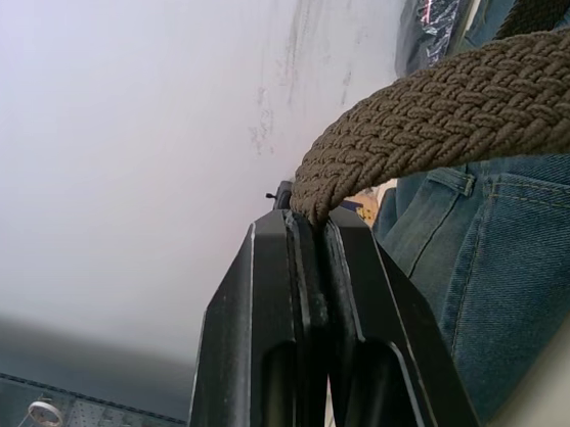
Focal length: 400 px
Question: Tell me how far it is between the spot at pixel <126, 183> and the woven strap at pixel <450, 110>.
(A) 222 mm
(B) 799 mm
(C) 117 mm
(D) 421 mm
Answer: B

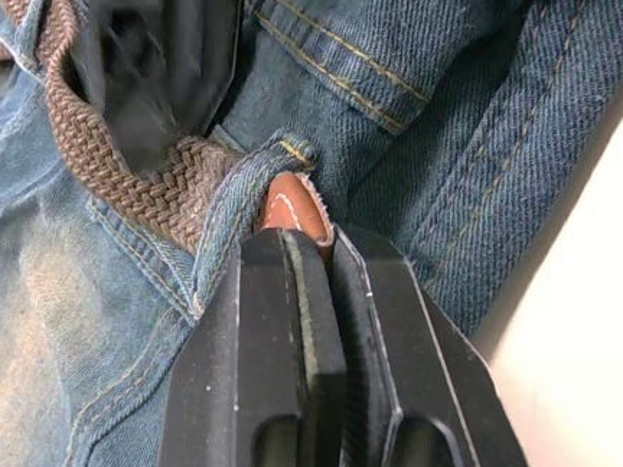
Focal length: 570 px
Question: Tell me how far it is between the braided belt at pixel <137, 188> and the spot at pixel <309, 278>.
(A) 116 mm
(B) 83 mm
(C) 59 mm
Answer: B

